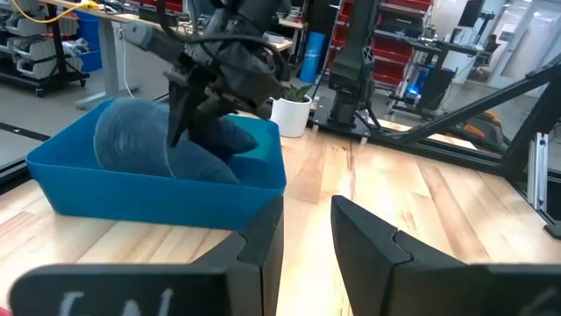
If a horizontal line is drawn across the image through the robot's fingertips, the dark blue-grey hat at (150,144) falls above it.
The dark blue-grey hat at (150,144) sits 24.6 cm from the gripper's fingertips.
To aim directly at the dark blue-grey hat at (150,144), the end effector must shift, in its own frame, down.
